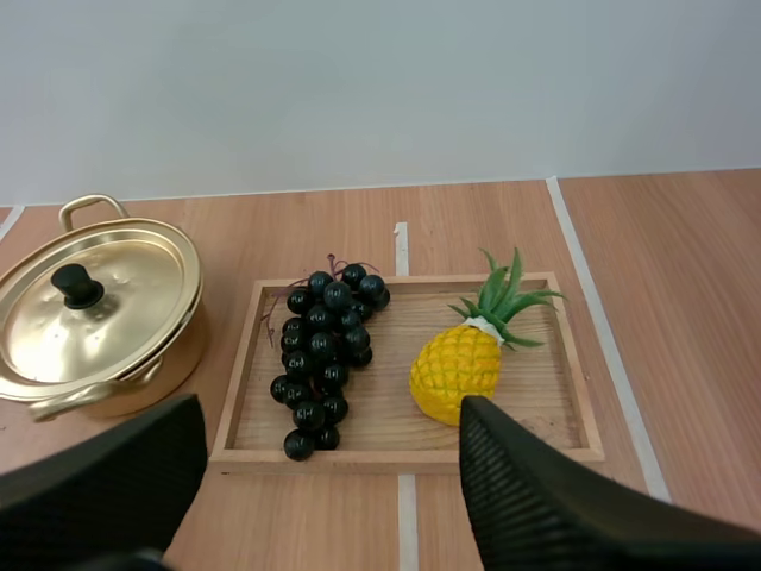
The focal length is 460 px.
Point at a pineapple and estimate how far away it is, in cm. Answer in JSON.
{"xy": [456, 368], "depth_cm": 29.3}
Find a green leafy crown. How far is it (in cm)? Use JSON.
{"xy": [501, 300], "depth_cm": 33.2}
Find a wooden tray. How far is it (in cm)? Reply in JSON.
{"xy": [389, 437], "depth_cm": 32.8}
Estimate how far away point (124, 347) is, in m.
0.316
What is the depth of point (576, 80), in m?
0.410
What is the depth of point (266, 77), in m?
0.412
